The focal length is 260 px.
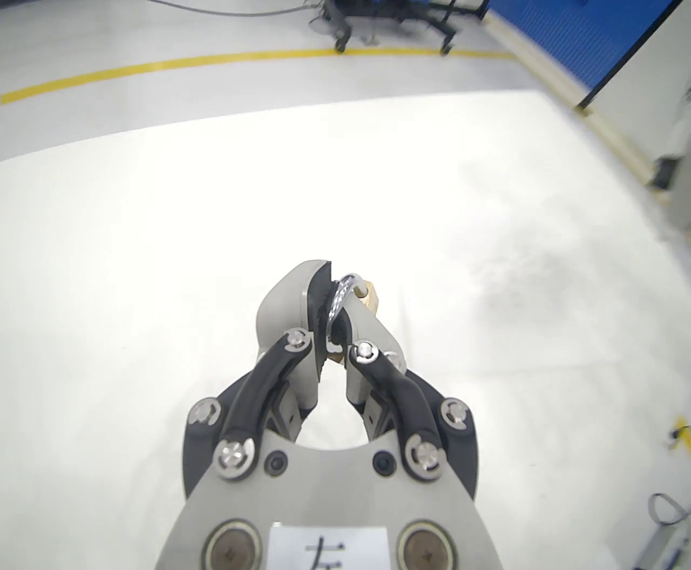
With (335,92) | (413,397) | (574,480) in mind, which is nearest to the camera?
(413,397)

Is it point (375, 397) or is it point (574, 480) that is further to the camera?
point (574, 480)

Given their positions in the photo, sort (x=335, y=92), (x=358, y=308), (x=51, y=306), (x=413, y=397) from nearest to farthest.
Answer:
1. (x=413, y=397)
2. (x=358, y=308)
3. (x=51, y=306)
4. (x=335, y=92)

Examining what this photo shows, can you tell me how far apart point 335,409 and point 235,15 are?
2.580 m

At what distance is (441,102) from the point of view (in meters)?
0.408

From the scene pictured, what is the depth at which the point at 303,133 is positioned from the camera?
31.9 centimetres

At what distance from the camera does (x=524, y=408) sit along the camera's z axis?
0.246m

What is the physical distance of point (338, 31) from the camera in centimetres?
162.4

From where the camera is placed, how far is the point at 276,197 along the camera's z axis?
0.276 meters

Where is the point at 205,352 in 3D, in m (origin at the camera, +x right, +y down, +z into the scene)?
(-0.107, 0.055, 0.209)

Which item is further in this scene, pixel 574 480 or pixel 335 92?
pixel 335 92

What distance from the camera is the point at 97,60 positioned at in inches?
50.98

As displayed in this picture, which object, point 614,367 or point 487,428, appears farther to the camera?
point 614,367

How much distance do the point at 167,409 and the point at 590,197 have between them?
642 mm

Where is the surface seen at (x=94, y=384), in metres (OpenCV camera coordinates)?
(-0.183, 0.075, 0.185)

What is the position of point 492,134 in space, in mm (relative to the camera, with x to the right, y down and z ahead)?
(253, -244, 404)

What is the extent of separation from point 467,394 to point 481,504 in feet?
0.296

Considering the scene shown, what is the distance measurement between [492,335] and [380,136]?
11.26 inches

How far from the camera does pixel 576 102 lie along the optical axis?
212.2 centimetres

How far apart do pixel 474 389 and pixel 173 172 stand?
14.71 inches

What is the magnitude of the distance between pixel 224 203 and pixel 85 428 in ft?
0.719

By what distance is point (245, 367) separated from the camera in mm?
211

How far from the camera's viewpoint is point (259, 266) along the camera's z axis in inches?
9.65
